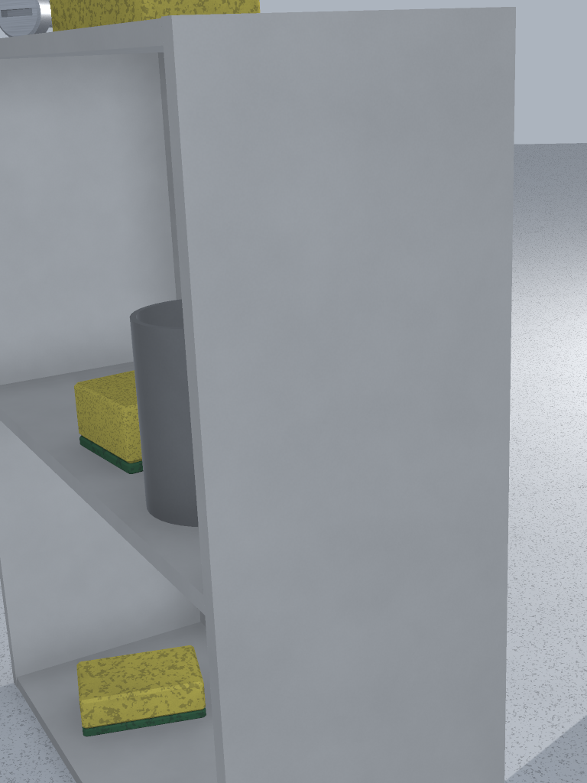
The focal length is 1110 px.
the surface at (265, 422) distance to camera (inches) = 17.9
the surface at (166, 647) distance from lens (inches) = 35.1
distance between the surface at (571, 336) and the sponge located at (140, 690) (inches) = 47.9
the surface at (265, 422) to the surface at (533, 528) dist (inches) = 27.7
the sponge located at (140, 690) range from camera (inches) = 30.6
